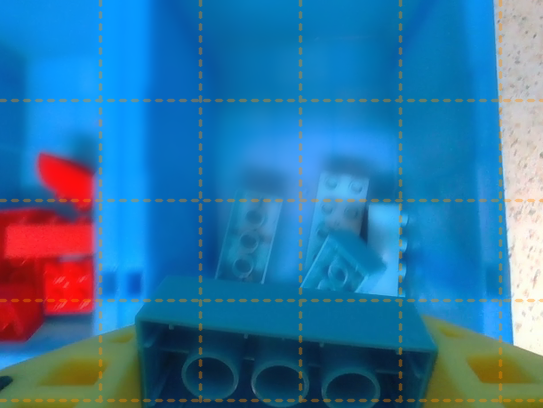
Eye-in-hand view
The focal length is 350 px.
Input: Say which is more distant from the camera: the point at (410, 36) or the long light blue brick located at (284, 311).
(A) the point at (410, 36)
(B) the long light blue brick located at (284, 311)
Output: A
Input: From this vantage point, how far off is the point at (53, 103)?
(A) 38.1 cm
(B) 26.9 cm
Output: B
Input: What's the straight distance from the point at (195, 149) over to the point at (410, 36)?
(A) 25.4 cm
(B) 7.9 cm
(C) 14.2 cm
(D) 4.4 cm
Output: C
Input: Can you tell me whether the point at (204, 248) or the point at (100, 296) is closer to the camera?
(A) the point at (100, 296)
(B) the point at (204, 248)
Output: A
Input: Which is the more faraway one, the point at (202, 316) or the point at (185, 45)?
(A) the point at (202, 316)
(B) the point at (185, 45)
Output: B
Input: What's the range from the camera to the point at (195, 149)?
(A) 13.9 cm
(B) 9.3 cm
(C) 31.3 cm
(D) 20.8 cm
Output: D
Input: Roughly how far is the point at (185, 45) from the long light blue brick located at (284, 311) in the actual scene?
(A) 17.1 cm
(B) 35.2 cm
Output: A
